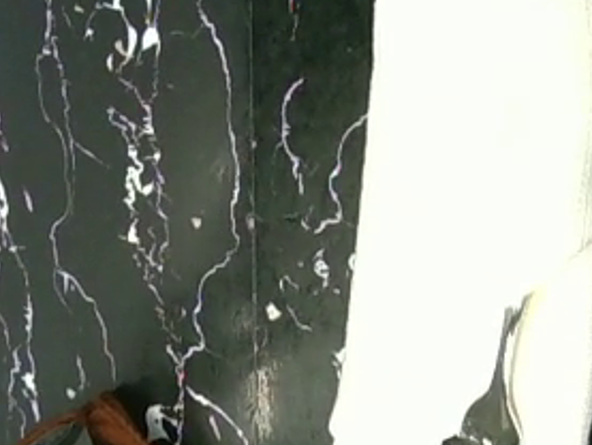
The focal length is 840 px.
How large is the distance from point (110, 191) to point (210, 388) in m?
0.096

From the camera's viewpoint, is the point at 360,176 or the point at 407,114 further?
the point at 360,176

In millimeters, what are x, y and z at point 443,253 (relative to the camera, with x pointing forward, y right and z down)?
(255, 44, 10)

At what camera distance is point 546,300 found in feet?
0.798

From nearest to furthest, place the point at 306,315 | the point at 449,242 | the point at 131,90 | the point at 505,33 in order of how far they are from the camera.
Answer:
1. the point at 505,33
2. the point at 449,242
3. the point at 306,315
4. the point at 131,90

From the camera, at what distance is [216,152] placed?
332 mm

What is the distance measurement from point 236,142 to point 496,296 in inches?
4.88

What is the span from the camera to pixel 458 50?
236 mm

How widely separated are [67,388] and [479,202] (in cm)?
24.9

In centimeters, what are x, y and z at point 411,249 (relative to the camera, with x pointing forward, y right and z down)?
(26.4, 3.6, 0.9)

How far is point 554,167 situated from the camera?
0.758 ft

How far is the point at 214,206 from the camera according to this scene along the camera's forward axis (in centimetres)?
33.7

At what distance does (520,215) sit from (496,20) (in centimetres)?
5.2

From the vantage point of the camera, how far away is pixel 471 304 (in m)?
0.255

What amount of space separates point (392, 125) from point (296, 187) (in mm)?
64

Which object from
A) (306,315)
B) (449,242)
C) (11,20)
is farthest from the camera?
(11,20)

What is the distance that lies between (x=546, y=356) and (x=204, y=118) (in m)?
0.159

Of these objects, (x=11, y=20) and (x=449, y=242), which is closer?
(x=449, y=242)

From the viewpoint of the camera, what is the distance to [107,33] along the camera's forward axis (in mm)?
353

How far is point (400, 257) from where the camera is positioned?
26.8 centimetres

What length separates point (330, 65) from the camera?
29.9cm

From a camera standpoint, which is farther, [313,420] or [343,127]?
[313,420]

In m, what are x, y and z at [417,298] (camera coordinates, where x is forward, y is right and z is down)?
(0.267, 0.039, 0.024)
